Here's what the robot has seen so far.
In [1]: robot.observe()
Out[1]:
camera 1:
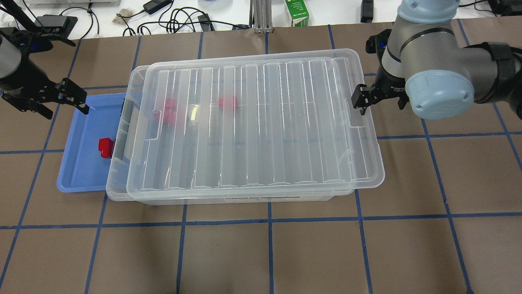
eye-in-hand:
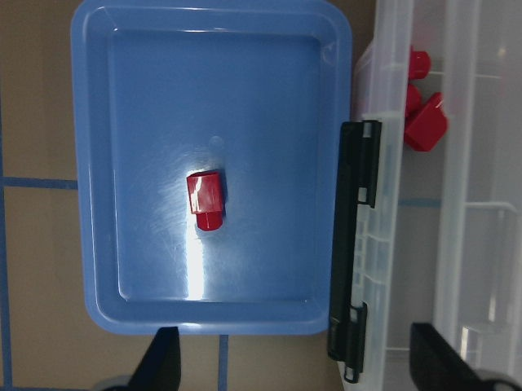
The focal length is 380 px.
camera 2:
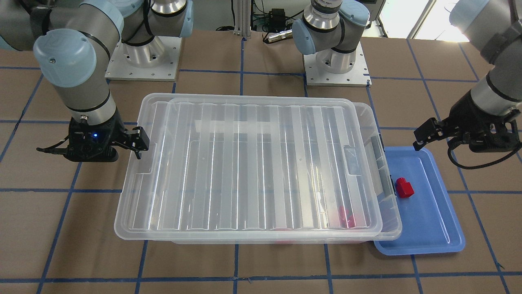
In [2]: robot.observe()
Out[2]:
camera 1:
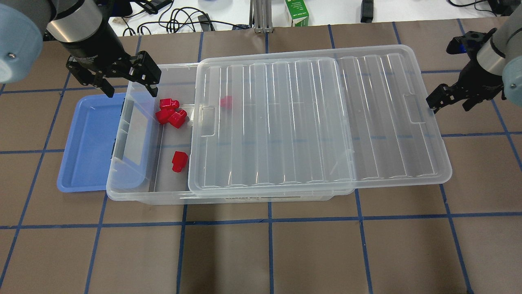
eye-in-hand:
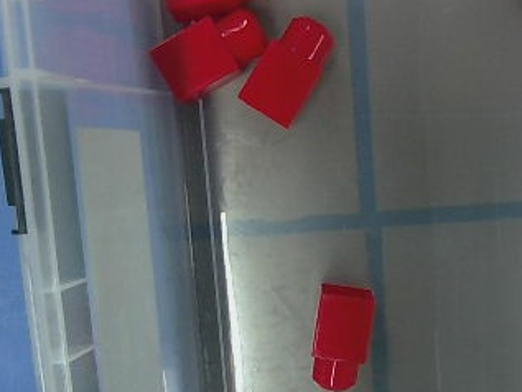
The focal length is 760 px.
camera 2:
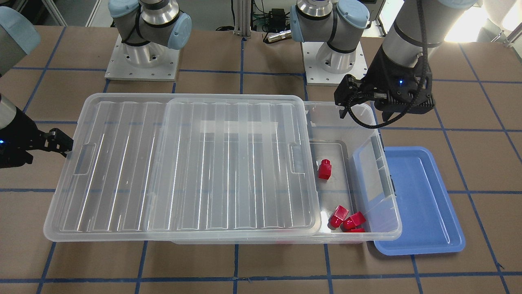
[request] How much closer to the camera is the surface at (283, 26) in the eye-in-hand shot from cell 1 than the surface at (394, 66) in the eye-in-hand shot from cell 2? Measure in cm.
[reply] 7.2 cm
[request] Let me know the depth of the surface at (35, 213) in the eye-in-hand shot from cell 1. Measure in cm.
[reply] 39.3 cm
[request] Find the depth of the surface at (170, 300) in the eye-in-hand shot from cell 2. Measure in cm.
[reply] 41.1 cm
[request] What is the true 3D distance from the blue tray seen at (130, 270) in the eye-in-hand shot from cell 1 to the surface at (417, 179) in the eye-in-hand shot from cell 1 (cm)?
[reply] 32.1 cm
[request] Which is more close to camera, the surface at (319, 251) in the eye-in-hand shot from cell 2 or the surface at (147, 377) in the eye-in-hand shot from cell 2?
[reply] the surface at (147, 377) in the eye-in-hand shot from cell 2
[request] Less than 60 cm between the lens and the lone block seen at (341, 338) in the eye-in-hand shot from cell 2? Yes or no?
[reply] yes
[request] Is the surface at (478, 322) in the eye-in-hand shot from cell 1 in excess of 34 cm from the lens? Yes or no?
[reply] yes
